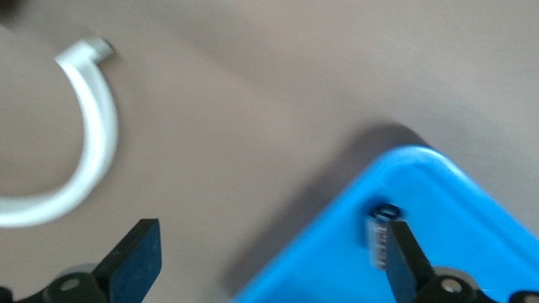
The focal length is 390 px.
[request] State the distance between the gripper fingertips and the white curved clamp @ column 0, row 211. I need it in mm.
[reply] Around 253 millimetres, I'd say.
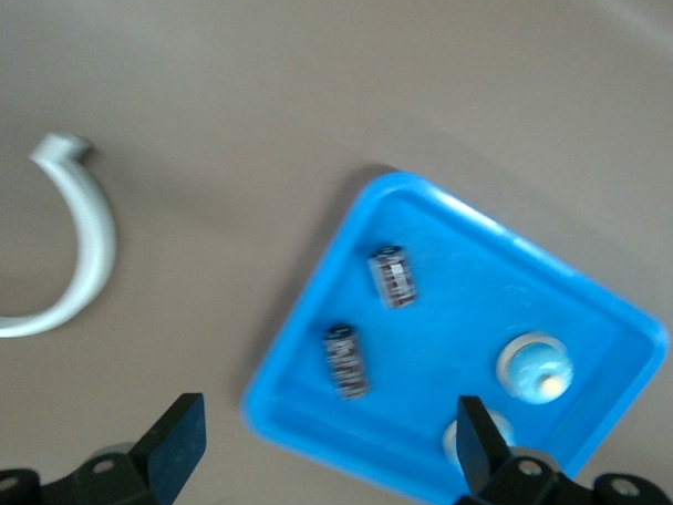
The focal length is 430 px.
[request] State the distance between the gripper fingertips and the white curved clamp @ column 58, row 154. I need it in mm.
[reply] Around 282 millimetres, I'd say.
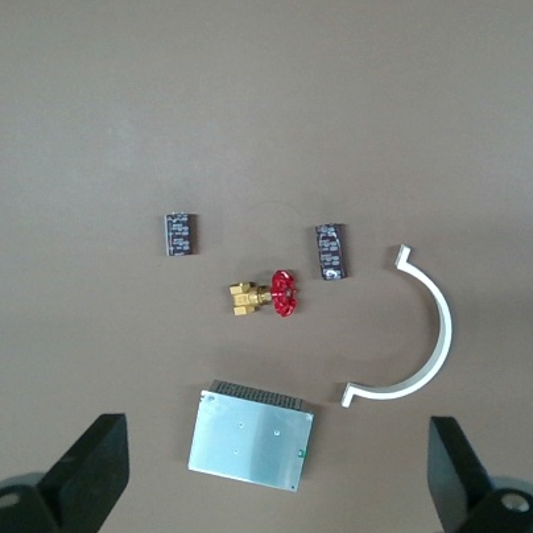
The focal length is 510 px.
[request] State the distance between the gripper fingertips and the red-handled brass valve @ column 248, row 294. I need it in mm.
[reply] Around 418 millimetres, I'd say.
